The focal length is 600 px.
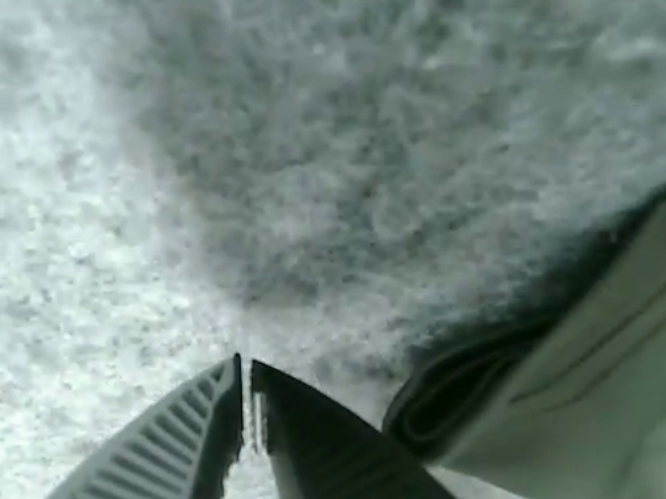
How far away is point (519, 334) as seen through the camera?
0.519 feet

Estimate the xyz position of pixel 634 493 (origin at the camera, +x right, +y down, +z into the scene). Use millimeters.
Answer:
(105, 85, 216)

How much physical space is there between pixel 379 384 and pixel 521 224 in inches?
2.47

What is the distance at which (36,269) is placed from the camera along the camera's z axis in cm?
12.1

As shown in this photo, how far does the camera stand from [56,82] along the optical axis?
0.095 meters

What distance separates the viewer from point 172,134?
0.345ft

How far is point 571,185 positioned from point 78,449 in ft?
0.483

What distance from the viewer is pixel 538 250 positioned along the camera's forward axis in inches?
5.53

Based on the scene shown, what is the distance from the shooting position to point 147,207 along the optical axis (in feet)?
0.377

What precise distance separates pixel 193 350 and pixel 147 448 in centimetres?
5.1

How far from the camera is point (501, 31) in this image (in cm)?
10.4

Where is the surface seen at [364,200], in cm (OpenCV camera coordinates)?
(0.6, -1.0, 12.3)

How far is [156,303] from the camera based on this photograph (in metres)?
0.134

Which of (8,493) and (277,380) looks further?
(8,493)

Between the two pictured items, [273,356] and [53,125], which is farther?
[273,356]

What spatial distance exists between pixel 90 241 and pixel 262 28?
0.055m

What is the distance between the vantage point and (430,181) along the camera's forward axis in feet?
0.402

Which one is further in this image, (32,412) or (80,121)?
(32,412)

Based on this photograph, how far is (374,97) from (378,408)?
0.336 ft

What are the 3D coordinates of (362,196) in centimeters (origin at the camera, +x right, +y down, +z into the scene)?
(0.6, -1.1, 12.2)

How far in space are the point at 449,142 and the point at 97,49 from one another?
0.064 m
